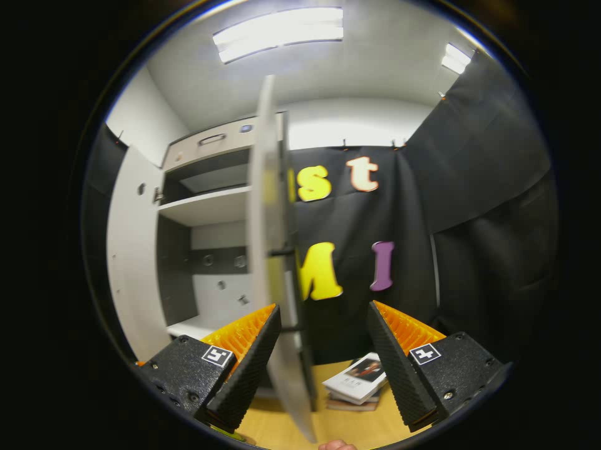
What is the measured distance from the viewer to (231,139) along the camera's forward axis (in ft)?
1.64

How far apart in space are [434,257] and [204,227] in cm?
120.6

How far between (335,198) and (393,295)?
0.70 m

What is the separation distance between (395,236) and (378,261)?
19.6 cm

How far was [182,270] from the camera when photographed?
2.319ft

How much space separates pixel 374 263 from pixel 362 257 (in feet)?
0.26

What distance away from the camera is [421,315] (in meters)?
0.80

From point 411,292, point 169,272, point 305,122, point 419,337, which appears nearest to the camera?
point 419,337

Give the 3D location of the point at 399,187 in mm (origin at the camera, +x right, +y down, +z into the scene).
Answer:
(576, -265, 997)

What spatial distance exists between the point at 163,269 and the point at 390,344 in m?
0.79

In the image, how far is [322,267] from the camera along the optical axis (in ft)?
3.03

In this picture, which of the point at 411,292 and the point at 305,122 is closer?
the point at 411,292

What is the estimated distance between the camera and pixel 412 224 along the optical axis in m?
0.92

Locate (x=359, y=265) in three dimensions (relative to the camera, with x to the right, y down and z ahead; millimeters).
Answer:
(299, 233, 924)

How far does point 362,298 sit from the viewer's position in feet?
2.91

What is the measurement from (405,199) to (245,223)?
2.837ft

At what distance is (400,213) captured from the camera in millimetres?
968

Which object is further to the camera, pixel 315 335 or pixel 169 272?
pixel 315 335

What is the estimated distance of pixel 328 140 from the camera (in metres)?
1.19

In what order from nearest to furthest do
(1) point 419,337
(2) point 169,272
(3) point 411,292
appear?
(1) point 419,337 → (2) point 169,272 → (3) point 411,292

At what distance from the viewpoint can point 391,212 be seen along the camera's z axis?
3.175 ft

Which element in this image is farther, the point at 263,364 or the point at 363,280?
the point at 363,280

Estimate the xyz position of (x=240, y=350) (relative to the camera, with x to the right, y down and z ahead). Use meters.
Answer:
(-0.036, 0.076, 0.076)
